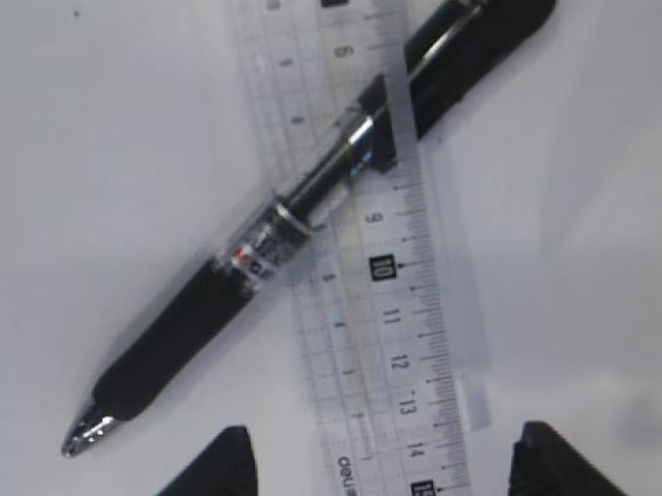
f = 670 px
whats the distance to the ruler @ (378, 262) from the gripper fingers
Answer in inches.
1.6 inches away.
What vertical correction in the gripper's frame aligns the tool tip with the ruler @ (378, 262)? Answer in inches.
Shift 0.9 inches up.
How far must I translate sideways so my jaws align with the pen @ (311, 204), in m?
Approximately 0.013 metres left.
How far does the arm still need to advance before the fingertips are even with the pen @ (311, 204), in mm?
Roughly 28 millimetres.
